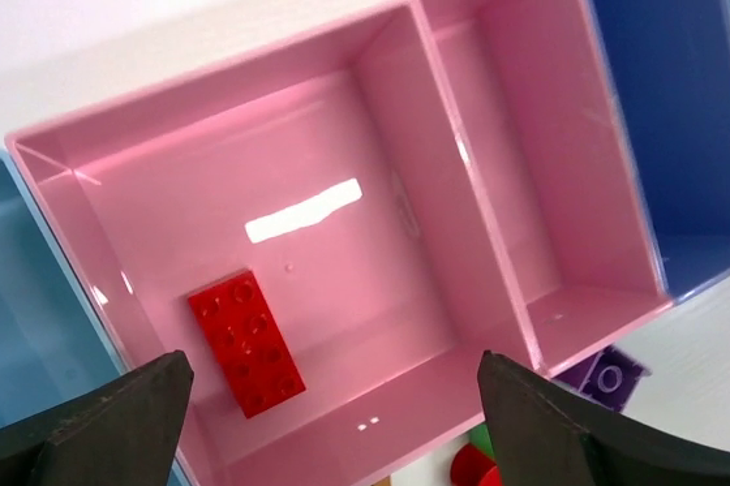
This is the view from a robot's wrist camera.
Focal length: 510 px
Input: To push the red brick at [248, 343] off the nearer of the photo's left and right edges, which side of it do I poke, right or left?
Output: right
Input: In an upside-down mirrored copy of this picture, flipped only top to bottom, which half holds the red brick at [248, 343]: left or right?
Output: left
